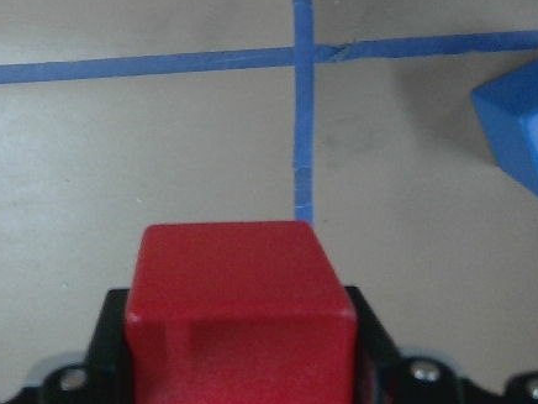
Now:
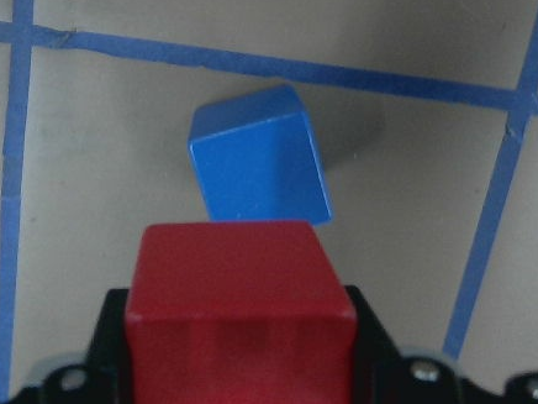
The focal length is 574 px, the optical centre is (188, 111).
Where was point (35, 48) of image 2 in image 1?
[316, 65]
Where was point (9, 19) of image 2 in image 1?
[291, 43]
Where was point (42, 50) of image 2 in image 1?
[323, 65]
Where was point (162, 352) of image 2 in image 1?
moved
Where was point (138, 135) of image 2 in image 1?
[419, 125]
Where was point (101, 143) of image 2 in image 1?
[385, 140]
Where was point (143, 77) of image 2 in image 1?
[420, 72]
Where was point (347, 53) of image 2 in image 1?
out of view
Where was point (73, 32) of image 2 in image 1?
[352, 44]
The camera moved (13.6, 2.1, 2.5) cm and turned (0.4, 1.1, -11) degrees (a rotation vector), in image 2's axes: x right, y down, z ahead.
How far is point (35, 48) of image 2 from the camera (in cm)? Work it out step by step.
In image 1: (316, 65)
Lens distortion: small
With the camera's turn undone = (316, 65) rotated by (-0.4, -1.1, 11) degrees = (310, 93)
Disparity in x = 310 - 35 = 275 px
Pixels from centre = 310 - 188 = 122 px
Depth = (focal length · move right - pixels from centre · move ahead) / disparity = (574 · 13.6 - 122 · 2.5) / 275 = (7806.4 - 305) / 275 = 7501.4 / 275 = 27.3 cm
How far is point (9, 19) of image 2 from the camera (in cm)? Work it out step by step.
In image 1: (291, 43)
Lens distortion: small
With the camera's turn undone = (291, 43) rotated by (-0.4, -1.1, 11) degrees = (290, 67)
Disparity in x = 290 - 9 = 281 px
Pixels from centre = 290 - 188 = 102 px
Depth = (focal length · move right - pixels from centre · move ahead) / disparity = (574 · 13.6 - 102 · 2.5) / 281 = (7806.4 - 255) / 281 = 7551.4 / 281 = 26.9 cm
